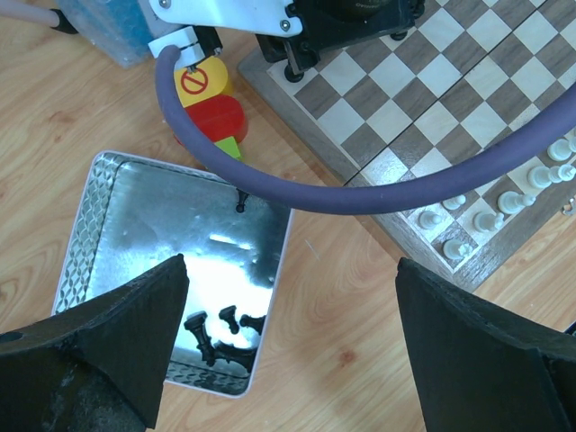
How far do the fingertips need to slide left or right to match up with the board @ 406,103 in millimeters? Digits only. Count left as positive.
-99
Find the left/right offset of the red block @ 217,114 relative to the tips of the gripper. (Unit: millimeters) Digits only. Use signs: + is left.
+66
What is the lateral distance, with direction, from the gripper tips to the metal tray @ 157,213 in millimeters? Digits only. Count left as positive.
+127
In the approach direction, what's the distance between the fingertips and the board @ 406,103 in millimeters? Digits only.
214
Looking down the gripper's axis, how far ahead of the tips is the red block @ 217,114 in millimeters? Digits only.
201
